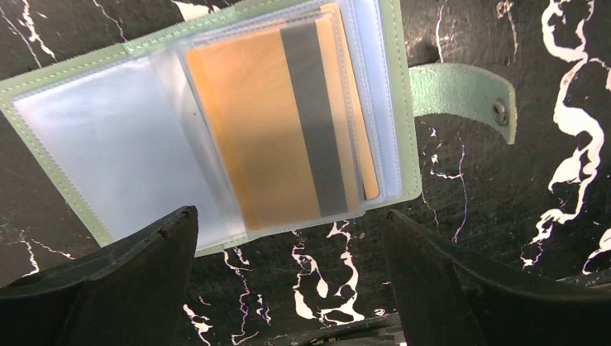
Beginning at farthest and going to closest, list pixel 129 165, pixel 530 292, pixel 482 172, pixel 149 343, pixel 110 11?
pixel 482 172, pixel 129 165, pixel 110 11, pixel 149 343, pixel 530 292

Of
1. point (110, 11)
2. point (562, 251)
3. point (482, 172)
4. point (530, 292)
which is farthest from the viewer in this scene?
point (562, 251)

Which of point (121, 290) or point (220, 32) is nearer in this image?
point (121, 290)

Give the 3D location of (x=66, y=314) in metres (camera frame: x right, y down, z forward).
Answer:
(-0.044, 0.026, 0.063)

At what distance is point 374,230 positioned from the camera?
0.617ft

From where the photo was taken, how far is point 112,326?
0.08 metres

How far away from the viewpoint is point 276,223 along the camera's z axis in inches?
6.60

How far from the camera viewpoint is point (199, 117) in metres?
0.14

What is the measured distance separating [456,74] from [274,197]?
0.09 meters

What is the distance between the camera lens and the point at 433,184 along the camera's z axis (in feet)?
0.58

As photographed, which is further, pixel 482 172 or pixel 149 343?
pixel 482 172

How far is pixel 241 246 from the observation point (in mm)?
187

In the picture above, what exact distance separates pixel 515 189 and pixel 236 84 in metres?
0.15

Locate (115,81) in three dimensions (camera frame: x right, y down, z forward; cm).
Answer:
(-7.1, -3.4, 13.0)

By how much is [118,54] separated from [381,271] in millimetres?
167

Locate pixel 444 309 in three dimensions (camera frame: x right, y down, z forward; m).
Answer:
(0.035, 0.034, 0.091)

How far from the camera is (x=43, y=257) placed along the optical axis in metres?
0.18

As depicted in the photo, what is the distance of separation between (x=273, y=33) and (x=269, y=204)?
0.07 metres

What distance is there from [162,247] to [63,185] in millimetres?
77

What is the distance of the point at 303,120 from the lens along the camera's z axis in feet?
0.47

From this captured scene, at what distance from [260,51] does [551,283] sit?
0.11m

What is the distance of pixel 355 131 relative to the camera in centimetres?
14.9

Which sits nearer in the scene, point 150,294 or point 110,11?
point 150,294
